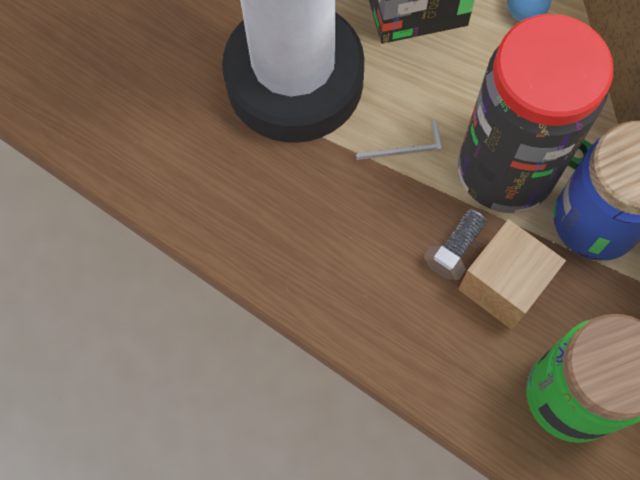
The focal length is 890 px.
How far from the camera would you say the jar at [589, 380] is? Tell me briefly.
Answer:
The distance from the camera to the jar at [589, 380] is 48.8cm.
The cube at [510, 274] from the jar at [589, 380], distance? Tell me briefly.
Answer:
The Euclidean distance from the cube at [510, 274] to the jar at [589, 380] measures 10.4cm.
The cube at [510, 274] closer than pixel [77, 90]?
Answer:
Yes.
Give the depth of the hex key at [408, 149] relative to the camera. Tell me briefly.
Answer:
The range from the camera to the hex key at [408, 149] is 64.6cm.
Distance from camera: which is greater, pixel [501, 209] or pixel [87, 340]? Tell me briefly.
Answer:
Of pixel [501, 209] and pixel [87, 340], the one farther from the camera is pixel [87, 340].
What's the camera depth reading for pixel [525, 122]? Tell me briefly.
Answer:
The estimated depth of pixel [525, 122] from the camera is 50.8cm.
Quick one: depth of pixel [413, 13]? Tell me briefly.
Answer:
Seen from the camera, pixel [413, 13] lies at a depth of 64.8cm.
How much distance lies between the hex key at [408, 149] and pixel [77, 90], point to point? Tell me briefly.
Answer:
The Euclidean distance from the hex key at [408, 149] to pixel [77, 90] measures 25.2cm.
